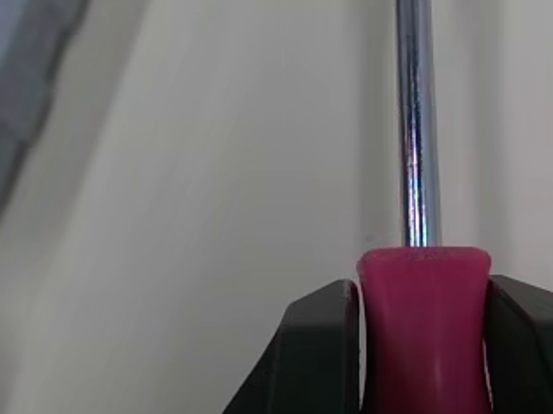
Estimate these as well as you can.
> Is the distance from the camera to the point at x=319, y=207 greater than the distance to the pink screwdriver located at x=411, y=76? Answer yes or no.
Yes
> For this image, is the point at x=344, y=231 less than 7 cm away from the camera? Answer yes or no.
No
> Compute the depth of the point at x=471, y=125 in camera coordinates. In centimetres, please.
13 cm
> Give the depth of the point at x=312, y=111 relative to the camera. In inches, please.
5 in
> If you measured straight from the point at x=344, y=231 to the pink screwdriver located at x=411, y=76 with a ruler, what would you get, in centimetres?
4 cm
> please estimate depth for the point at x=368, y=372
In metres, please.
0.09 m
